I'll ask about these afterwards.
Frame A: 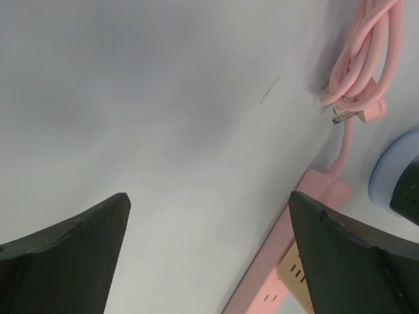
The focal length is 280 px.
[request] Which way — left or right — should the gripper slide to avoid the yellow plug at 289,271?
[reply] left
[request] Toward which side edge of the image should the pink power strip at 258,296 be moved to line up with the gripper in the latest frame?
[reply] left
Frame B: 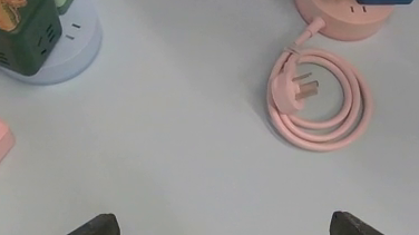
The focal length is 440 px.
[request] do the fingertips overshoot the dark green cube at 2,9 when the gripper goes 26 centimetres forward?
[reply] yep
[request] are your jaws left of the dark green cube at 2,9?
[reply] nope
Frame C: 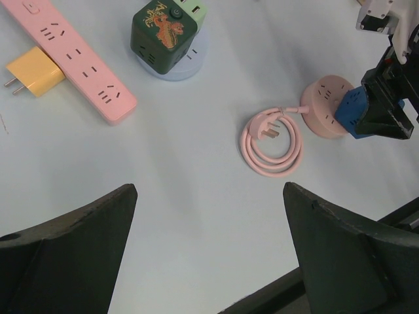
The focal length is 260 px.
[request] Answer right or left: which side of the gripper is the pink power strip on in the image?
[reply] left
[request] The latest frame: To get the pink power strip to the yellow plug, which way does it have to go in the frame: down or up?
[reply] down
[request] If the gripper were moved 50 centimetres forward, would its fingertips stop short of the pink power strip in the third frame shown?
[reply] nope
